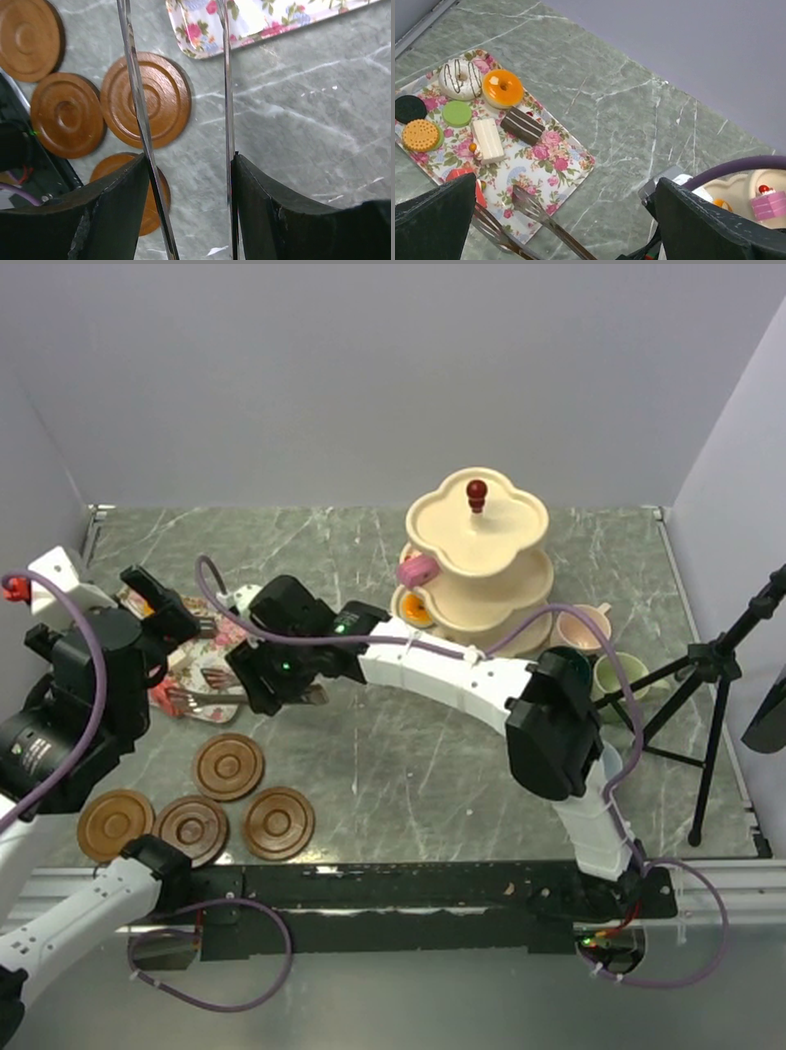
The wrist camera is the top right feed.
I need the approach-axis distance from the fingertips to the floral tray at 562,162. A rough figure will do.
23 cm.
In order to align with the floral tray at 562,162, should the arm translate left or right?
Left.
